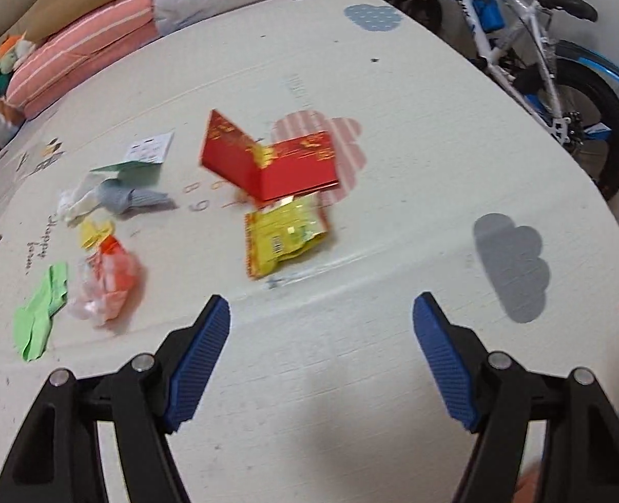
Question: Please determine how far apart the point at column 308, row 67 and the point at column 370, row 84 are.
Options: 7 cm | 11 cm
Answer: 11 cm

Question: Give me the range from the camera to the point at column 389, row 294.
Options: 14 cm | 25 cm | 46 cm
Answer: 25 cm

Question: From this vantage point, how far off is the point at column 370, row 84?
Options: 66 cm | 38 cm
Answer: 38 cm

